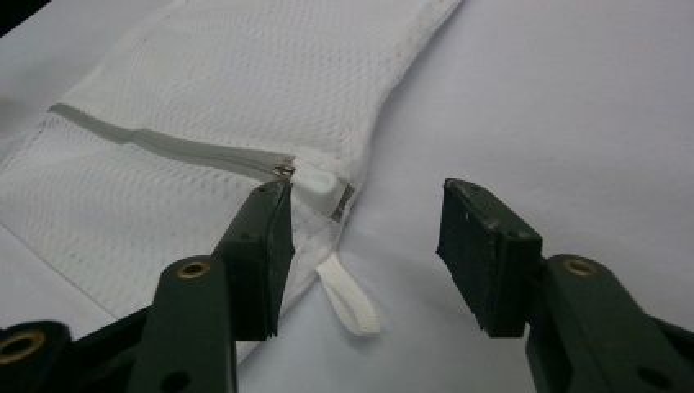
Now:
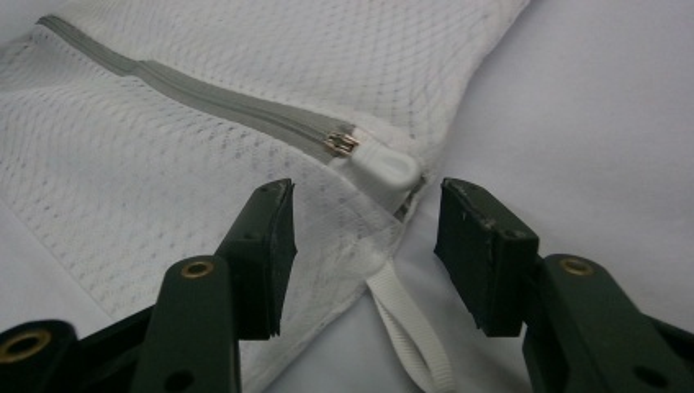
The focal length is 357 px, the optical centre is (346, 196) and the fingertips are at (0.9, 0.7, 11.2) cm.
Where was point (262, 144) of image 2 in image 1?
[230, 180]
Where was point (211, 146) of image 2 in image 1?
[194, 187]
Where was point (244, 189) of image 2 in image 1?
[221, 215]
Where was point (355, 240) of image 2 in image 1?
[306, 240]
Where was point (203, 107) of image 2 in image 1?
[186, 159]
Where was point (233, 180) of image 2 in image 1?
[212, 210]
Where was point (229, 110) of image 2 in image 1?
[205, 158]
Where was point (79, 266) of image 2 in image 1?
[102, 294]
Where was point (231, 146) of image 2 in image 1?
[208, 185]
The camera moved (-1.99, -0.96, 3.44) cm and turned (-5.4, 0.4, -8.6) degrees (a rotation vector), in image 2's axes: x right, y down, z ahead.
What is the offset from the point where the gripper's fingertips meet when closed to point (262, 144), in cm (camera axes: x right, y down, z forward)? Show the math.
Match in image 1: (230, 180)
Lens distortion: small
With the camera's turn undone = (230, 180) rotated by (5.4, -0.4, 8.6) degrees = (232, 128)
Parallax in x = 232 - 262 = -30 px
Pixels from centre = 232 - 346 = -114 px
Depth = (focal length × move right - pixels from centre × move ahead) / parallax = (357 × (-1.99) - (-114) × 3.44) / (-30) = (-710.43 - (-392.16)) / (-30) = -318.27 / (-30) = 10.6 cm
Right of the camera = (x - centre x) × depth / focal length = (262 - 346) × 10.6 / 357 = -2.5 cm
Down from the camera = (y - centre y) × depth / focal length = (144 - 196) × 10.6 / 357 = -1.5 cm
Offset = (right, down, depth) - fingertips = (-2.5, -1.5, 10.6) - (0.9, 0.7, 11.2) = (-3.4, -2.2, -0.6) cm
If I closed now, would that point be between the fingertips? no
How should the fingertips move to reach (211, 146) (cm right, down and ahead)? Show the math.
Match in image 1: (194, 187)
Lens distortion: small, but the shift is too small to rely on once the turn is undone
Depth ≈ 12.5 cm
Right of the camera = (x - centre x) × depth / focal length = (211 - 346) × 12.5 / 357 = -4.7 cm
Down from the camera = (y - centre y) × depth / focal length = (146 - 196) × 12.5 / 357 = -1.8 cm
Offset = (right, down, depth) - fingertips = (-4.7, -1.8, 12.5) - (0.9, 0.7, 11.2) = (-5.6, -2.5, 1.3) cm
If I closed now, would that point be between the fingertips? no
